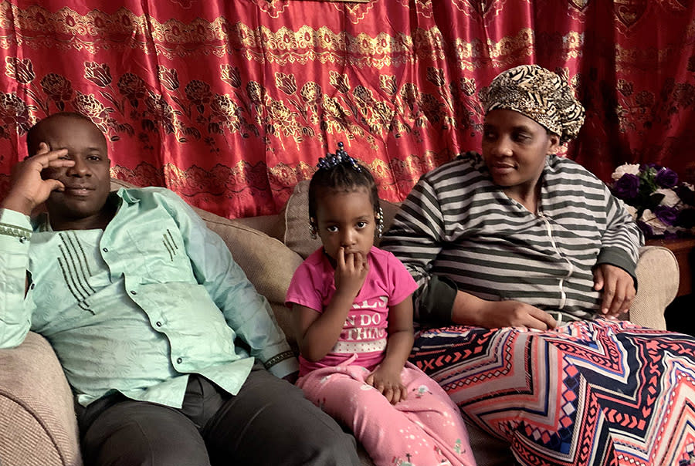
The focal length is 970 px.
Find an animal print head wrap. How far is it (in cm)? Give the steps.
Position in the image: (537, 99)
Edge pixels: (493, 80), (583, 119)
Size in pixels = √((583 − 493)² + (119 − 80)²) = 98 px
Real size ≈ 29.1 cm
Distance from the camera = focal length × real size / size in pixels = 970 × 29.1 / 98 = 288.0 cm
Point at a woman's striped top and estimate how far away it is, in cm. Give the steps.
Position in the image: (510, 238)
Edge pixels: (382, 240), (642, 238)
Size in pixels = √((642 − 382)² + (240 − 238)²) = 260 px
Real size ≈ 77.1 cm
Distance from the camera = focal length × real size / size in pixels = 970 × 77.1 / 260 = 287.6 cm
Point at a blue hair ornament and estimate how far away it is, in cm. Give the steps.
Position in the image: (337, 160)
Edge pixels: (319, 160), (356, 160)
Size in pixels = 356 − 319 = 37 px
Real size ≈ 10.3 cm
Distance from the camera = focal length × real size / size in pixels = 970 × 10.3 / 37 = 270.0 cm
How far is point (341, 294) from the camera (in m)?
2.582
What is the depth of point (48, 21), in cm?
314.1
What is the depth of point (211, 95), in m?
3.399
